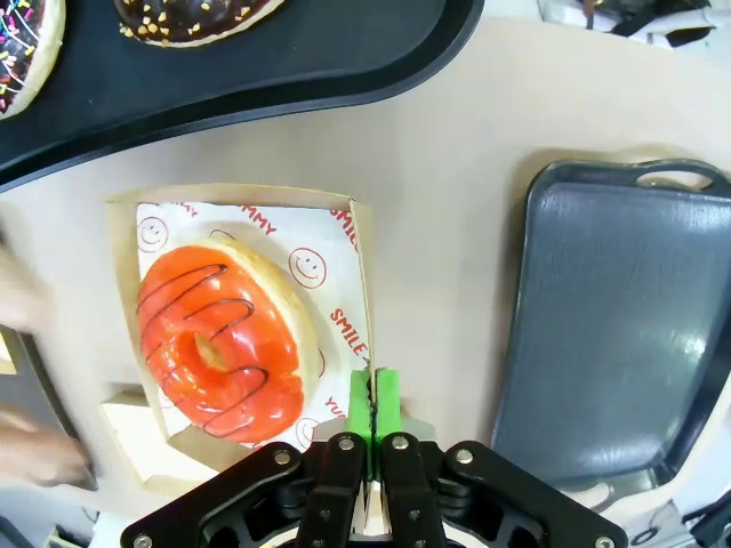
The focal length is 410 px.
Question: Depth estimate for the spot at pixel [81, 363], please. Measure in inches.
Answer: 14.2

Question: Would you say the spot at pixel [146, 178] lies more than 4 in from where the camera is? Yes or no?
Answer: yes

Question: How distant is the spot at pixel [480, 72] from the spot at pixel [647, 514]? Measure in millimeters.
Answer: 654

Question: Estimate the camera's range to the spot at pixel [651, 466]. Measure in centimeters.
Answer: 41.0

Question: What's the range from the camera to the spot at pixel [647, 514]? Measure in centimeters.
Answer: 47.0

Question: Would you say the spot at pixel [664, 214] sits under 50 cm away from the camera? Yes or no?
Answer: yes

